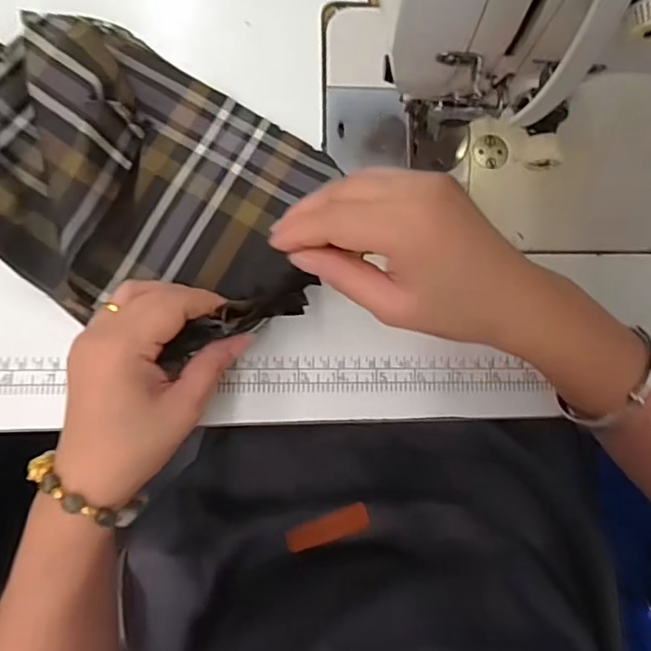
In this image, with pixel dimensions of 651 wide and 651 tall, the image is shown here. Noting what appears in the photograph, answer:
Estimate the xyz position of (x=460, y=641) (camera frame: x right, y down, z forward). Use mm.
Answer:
(89, 206, 369)

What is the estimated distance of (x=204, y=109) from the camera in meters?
0.374

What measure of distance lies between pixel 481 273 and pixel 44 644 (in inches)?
12.03

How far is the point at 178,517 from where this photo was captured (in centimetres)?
51.6

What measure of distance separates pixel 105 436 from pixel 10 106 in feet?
0.744

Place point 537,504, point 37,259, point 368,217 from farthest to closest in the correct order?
point 537,504
point 37,259
point 368,217

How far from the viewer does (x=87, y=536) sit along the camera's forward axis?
30.9 cm

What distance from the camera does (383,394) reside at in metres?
0.363

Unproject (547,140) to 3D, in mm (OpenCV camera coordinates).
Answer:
(103, -86, 246)

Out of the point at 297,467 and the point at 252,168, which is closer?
the point at 252,168

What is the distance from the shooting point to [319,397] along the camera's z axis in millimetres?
365

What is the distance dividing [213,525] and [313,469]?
10.1 cm

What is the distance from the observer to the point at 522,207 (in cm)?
37.8

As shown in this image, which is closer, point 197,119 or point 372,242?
point 372,242

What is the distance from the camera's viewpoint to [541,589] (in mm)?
456

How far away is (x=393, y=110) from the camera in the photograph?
0.380m

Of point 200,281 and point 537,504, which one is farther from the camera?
point 537,504

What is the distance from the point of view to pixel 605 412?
0.279 meters

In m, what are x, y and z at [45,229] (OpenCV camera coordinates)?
(-0.179, -0.063, 0.368)

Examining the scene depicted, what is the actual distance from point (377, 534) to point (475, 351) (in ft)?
0.667

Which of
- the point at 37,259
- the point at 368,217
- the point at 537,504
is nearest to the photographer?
the point at 368,217

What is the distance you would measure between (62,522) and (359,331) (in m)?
0.199

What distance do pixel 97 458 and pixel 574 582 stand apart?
16.39 inches
